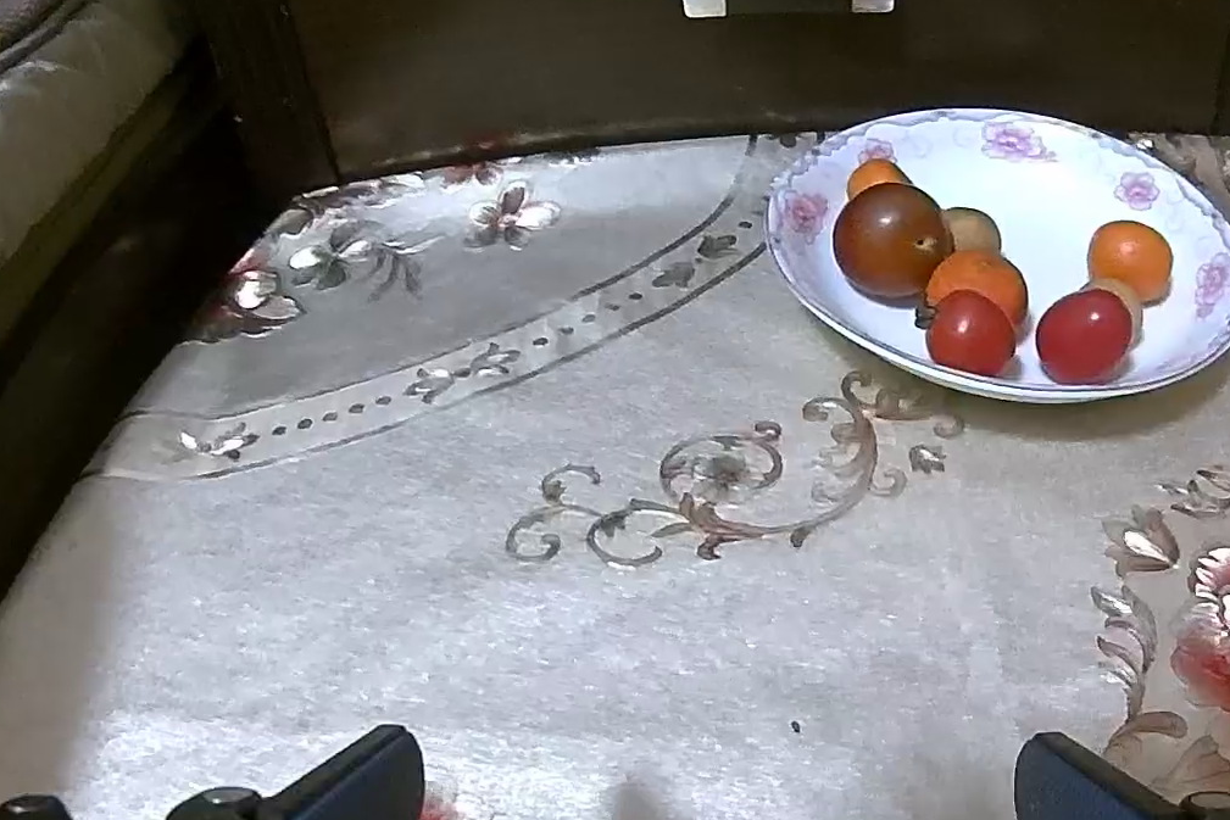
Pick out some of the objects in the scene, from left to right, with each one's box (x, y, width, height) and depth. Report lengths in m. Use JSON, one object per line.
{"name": "dark brown tomato", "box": [833, 182, 120, 118], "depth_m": 0.293}
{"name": "orange tomato", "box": [924, 250, 104, 75], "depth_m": 0.280}
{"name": "red tomato", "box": [926, 290, 89, 86], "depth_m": 0.263}
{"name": "red tomato", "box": [1035, 288, 99, 97], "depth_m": 0.263}
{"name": "orange tomato", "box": [1087, 221, 86, 82], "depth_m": 0.292}

